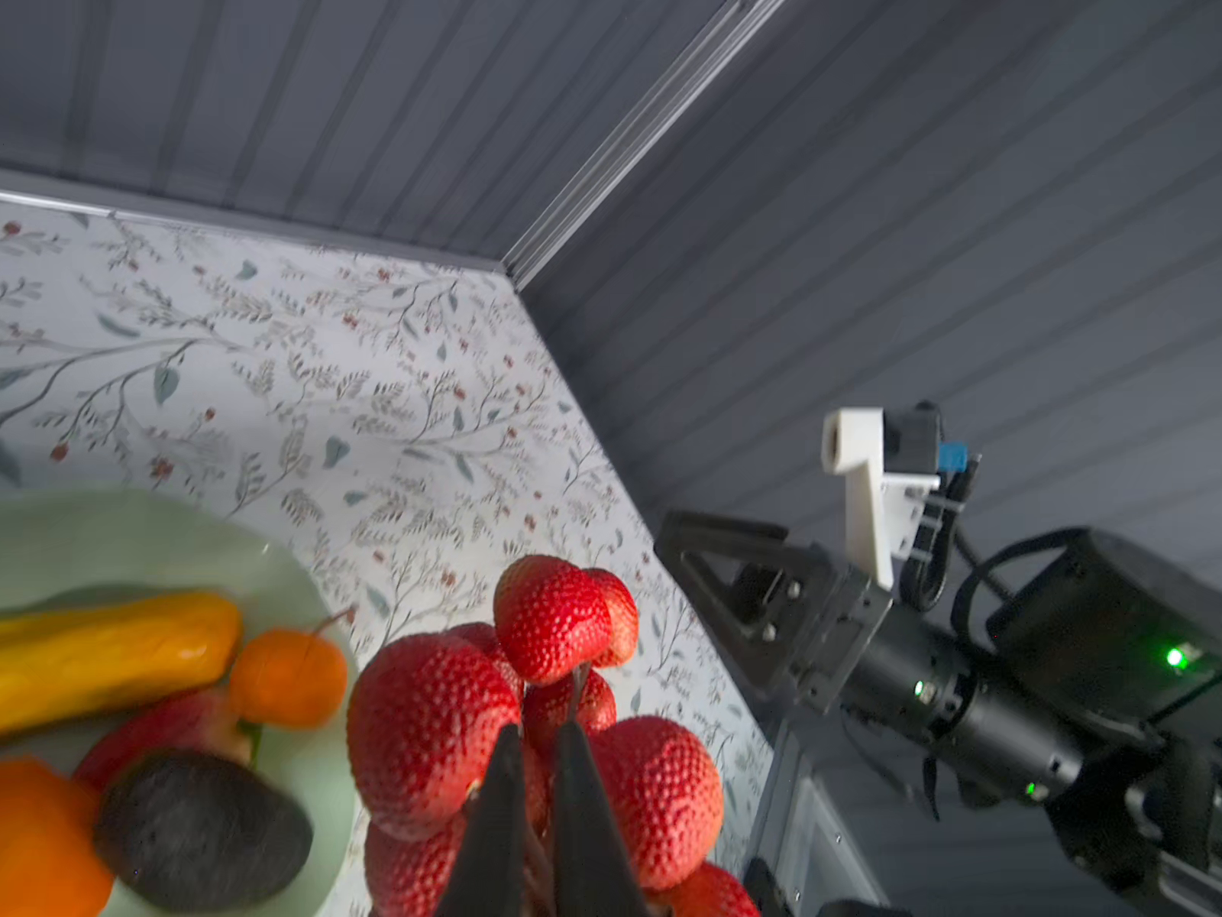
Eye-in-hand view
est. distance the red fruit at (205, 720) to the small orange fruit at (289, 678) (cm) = 4.2
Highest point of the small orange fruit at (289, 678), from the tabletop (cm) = 8.3
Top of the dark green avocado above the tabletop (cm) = 9.5
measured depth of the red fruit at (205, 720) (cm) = 23.7
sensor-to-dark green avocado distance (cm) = 18.3
